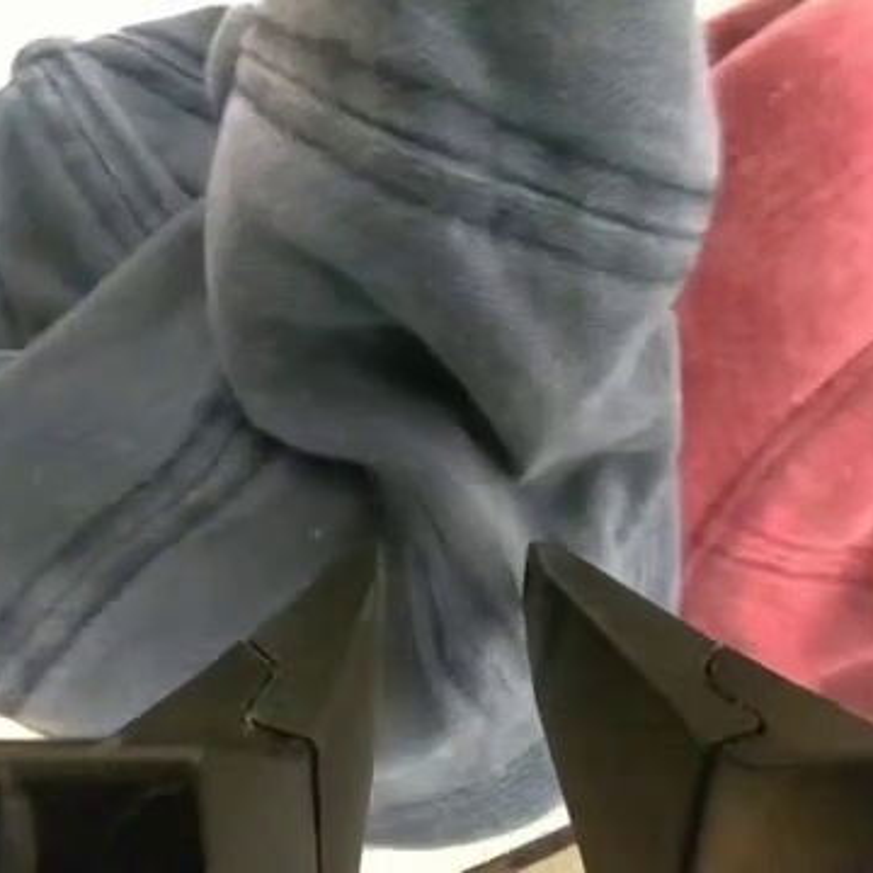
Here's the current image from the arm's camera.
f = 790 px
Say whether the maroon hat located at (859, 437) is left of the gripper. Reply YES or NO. NO.
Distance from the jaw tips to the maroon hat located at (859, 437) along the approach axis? Approximately 8.9 cm.
